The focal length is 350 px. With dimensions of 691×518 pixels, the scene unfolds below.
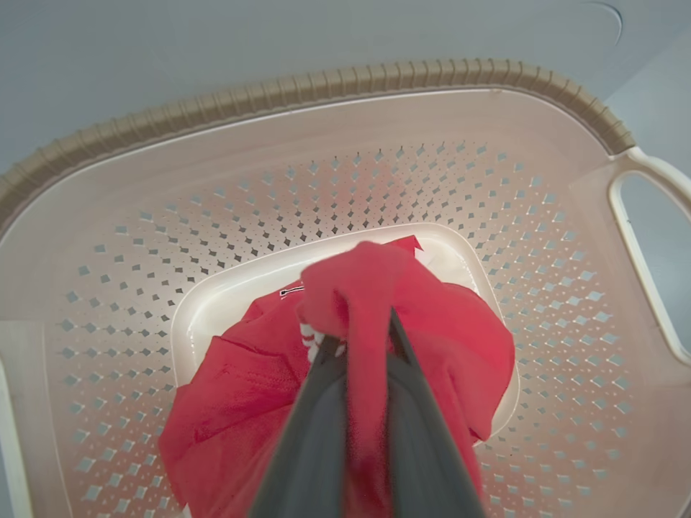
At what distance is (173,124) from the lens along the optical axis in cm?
12.9

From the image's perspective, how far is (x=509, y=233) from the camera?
0.199m

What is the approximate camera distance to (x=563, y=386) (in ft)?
0.613

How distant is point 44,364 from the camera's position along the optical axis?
0.156 m

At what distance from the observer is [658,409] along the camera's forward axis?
14.0 centimetres

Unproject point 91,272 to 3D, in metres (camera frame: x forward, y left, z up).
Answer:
(0.166, 0.115, -0.006)

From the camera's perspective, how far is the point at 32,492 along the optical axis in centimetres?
13.7

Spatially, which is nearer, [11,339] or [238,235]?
[11,339]

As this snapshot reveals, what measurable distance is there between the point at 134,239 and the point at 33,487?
103 millimetres

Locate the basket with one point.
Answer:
[344,86]

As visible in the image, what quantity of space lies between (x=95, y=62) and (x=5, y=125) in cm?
6.2

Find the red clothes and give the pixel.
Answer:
(235, 388)

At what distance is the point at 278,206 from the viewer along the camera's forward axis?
0.616 ft

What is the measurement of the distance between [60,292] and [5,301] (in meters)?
0.021

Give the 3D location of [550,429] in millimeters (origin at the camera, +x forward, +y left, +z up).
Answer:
(192, -117, -98)

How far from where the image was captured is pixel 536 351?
0.662 ft

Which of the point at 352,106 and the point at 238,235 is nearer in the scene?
the point at 352,106

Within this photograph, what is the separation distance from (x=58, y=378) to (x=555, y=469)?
247 millimetres

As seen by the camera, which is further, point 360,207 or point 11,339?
point 360,207
